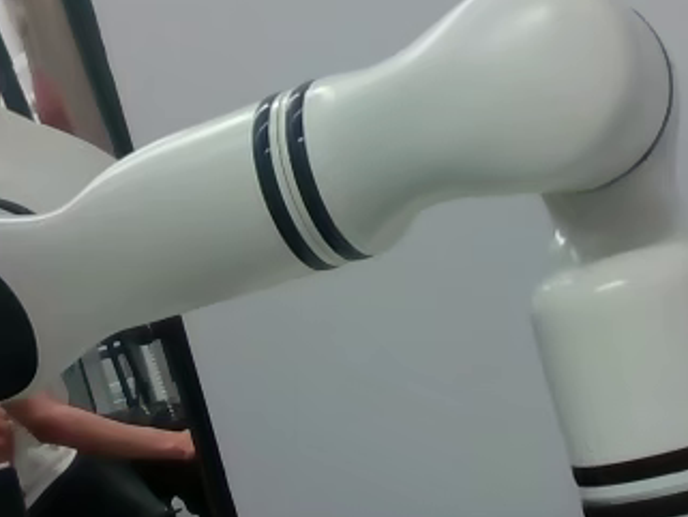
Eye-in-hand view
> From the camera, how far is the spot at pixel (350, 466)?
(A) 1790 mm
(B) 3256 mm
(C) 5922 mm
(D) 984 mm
D
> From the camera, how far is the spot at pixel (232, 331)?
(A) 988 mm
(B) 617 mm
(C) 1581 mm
A
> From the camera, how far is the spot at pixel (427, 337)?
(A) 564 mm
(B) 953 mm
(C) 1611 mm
B
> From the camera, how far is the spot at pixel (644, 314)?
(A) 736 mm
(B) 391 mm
B
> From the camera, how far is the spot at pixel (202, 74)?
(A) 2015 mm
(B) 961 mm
B
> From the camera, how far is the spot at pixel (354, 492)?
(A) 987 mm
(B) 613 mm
A
